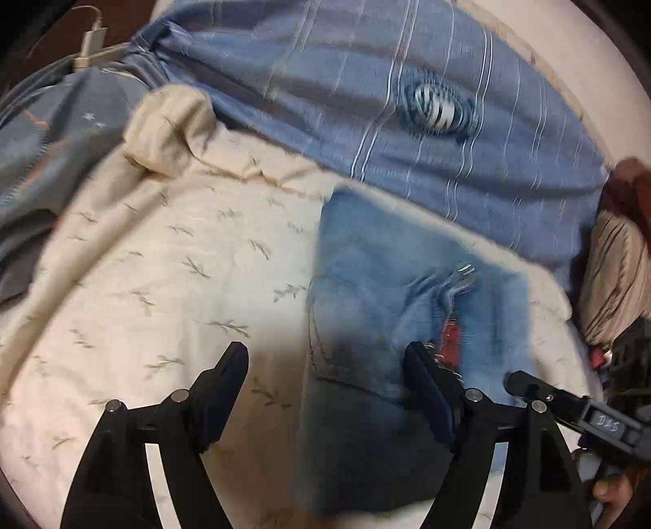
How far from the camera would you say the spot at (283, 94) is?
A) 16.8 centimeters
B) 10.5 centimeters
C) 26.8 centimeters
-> C
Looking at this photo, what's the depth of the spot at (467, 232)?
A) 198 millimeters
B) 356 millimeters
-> B
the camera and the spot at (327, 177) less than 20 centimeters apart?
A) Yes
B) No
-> B
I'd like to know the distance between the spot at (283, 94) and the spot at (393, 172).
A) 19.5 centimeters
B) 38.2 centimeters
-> A
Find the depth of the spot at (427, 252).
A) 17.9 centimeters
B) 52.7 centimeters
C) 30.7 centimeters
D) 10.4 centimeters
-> A
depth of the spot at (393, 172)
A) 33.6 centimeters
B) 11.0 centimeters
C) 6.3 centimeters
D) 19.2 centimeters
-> A
